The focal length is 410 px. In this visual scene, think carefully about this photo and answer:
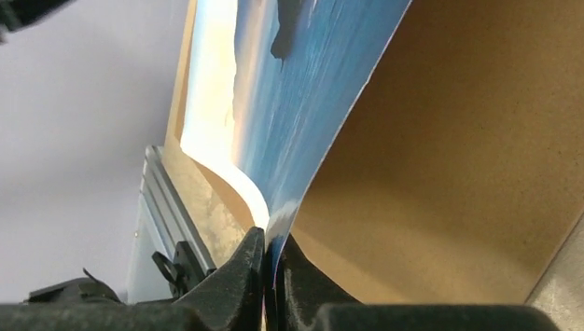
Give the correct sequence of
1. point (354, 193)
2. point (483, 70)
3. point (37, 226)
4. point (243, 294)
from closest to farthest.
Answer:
point (243, 294), point (483, 70), point (354, 193), point (37, 226)

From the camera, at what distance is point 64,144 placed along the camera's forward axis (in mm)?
522

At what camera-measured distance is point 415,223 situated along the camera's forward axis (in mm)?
190

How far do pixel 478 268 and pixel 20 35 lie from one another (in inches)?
20.01

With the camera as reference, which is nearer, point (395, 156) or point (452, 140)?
point (452, 140)

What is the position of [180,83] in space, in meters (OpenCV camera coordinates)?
(-0.132, -0.096, 0.480)

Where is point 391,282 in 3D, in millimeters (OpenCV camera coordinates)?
(49, 58, 201)

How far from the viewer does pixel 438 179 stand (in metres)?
0.181

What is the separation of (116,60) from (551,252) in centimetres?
50.8

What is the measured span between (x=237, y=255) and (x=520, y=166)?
11.1 centimetres

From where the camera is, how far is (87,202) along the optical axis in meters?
0.576

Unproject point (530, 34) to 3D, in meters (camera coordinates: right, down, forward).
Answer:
(0.086, -0.047, 0.153)

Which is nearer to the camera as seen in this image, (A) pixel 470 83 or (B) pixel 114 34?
(A) pixel 470 83

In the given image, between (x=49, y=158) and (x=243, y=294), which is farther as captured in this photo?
(x=49, y=158)

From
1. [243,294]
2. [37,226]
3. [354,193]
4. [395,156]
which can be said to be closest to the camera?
[243,294]

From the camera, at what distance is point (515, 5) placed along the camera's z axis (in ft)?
0.520

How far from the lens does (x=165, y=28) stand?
522 millimetres

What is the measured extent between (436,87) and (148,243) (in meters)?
0.496

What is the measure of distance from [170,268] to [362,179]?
275 mm

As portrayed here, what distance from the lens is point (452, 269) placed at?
0.568ft

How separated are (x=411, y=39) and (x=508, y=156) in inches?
2.88

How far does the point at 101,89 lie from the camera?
515mm

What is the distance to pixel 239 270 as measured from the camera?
0.096 metres
